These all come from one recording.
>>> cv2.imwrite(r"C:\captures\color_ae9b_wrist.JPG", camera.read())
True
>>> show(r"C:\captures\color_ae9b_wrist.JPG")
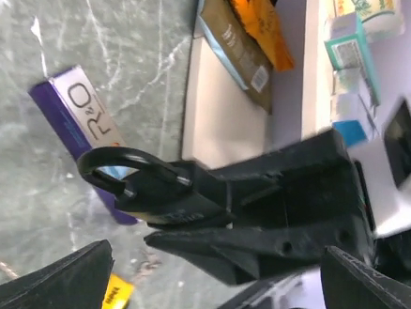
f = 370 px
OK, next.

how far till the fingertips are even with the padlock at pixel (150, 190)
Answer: approximately 4.4 centimetres
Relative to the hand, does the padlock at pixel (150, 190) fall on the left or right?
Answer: left
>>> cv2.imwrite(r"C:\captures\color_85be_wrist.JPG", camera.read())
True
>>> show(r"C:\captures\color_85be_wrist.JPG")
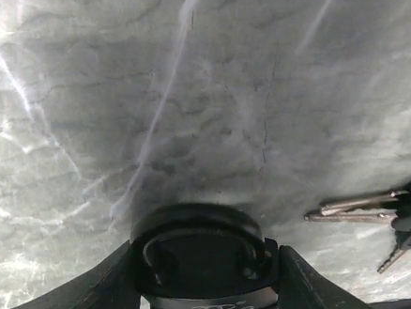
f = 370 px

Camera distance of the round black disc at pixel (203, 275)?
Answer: approximately 13.8 centimetres
